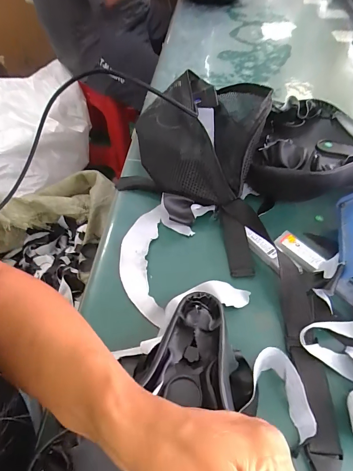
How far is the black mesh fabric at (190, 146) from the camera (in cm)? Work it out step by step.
Endpoints: (246, 83), (204, 205)
Real span ≈ 19.6 cm
Span in the image = √((246 − 204)² + (205 − 83)²) = 129 px
Focal length ≈ 310 px
Depth = focal length × real span ÷ span in the image = 310 × 19.6 ÷ 129 = 47.1 cm
